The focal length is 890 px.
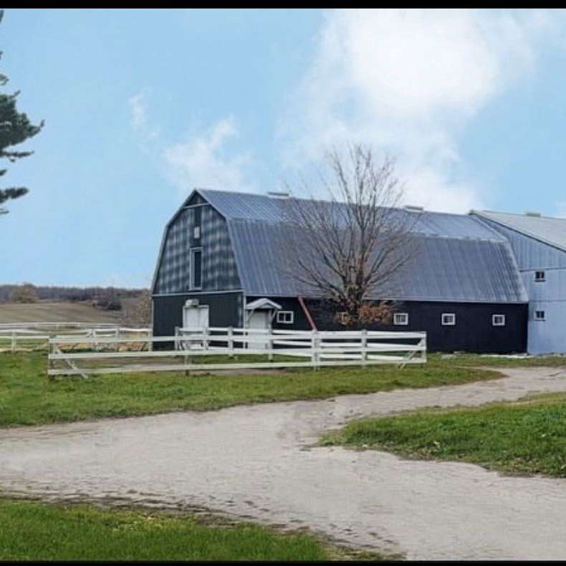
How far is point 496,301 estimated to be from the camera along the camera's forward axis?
1558 inches

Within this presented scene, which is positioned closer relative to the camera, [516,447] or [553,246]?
[516,447]

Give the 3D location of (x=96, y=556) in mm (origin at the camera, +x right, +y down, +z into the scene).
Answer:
(-1294, 1896, 6191)

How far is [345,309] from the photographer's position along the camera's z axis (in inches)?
1320

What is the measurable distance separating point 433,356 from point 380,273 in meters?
3.78

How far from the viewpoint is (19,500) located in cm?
863

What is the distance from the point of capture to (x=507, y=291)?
132 ft

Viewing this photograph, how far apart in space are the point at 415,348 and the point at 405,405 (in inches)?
289

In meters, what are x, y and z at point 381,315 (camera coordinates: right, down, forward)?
(3.69, 1.22, 33.47)

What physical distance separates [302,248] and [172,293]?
754 cm

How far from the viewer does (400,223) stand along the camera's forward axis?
121ft

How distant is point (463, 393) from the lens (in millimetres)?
18938

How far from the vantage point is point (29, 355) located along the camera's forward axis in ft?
102

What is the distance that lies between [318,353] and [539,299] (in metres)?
19.9

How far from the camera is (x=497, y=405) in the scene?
1565cm

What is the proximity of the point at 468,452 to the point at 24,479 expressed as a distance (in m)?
5.25

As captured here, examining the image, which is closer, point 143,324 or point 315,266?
point 315,266

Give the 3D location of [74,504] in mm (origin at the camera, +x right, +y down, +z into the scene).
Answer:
(-1979, 2095, 8461)

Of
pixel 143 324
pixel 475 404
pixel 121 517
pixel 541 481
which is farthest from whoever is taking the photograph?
pixel 143 324

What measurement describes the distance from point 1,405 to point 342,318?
19050mm

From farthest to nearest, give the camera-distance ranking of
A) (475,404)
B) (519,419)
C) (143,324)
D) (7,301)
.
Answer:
1. (7,301)
2. (143,324)
3. (475,404)
4. (519,419)

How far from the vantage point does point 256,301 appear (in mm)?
33094

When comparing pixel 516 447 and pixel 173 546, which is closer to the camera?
pixel 173 546
